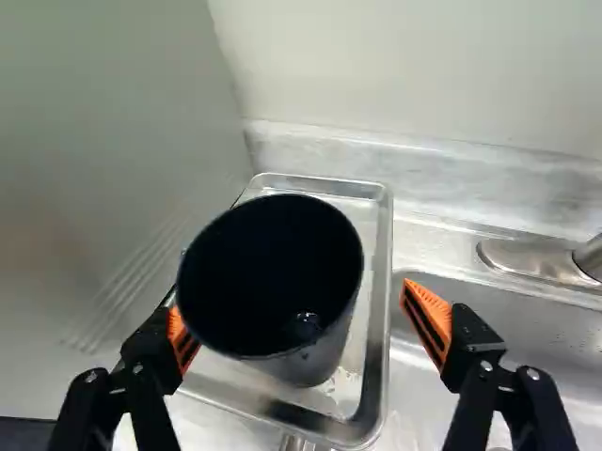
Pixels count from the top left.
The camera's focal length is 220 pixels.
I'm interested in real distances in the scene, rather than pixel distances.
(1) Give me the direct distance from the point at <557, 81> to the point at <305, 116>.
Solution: approximately 30.2 cm
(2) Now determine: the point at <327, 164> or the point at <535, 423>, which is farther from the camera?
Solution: the point at <327, 164>
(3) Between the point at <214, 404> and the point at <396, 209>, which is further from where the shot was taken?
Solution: the point at <396, 209>
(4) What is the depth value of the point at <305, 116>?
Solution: approximately 34.8 cm
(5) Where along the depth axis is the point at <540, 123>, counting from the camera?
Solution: approximately 26.8 cm
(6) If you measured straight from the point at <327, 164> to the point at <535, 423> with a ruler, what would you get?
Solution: approximately 34.4 cm
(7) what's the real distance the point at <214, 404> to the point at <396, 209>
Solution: approximately 34.0 cm
